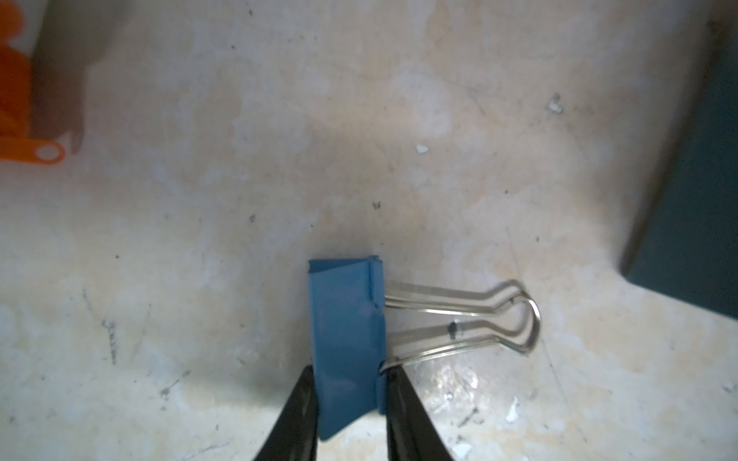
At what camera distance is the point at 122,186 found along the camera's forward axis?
0.095 metres

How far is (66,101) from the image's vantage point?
0.092m

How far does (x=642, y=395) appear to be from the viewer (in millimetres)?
97

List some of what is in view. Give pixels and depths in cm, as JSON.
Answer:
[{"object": "blue binder clip", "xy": [347, 332], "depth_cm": 8.7}]

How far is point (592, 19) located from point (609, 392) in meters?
0.124

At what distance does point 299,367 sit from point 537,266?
0.095m

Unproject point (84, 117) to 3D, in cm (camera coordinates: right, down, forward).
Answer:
(-9.8, -3.9, 9.2)

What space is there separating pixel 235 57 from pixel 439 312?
112 mm

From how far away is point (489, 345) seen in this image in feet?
0.317

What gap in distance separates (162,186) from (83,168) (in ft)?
0.099

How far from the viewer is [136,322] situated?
0.100m

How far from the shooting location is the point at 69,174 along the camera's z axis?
95 millimetres

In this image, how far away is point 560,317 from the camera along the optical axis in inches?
3.73

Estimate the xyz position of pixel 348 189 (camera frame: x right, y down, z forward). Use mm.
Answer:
(-3, -14, 92)

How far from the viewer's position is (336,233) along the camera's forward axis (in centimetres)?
9.4
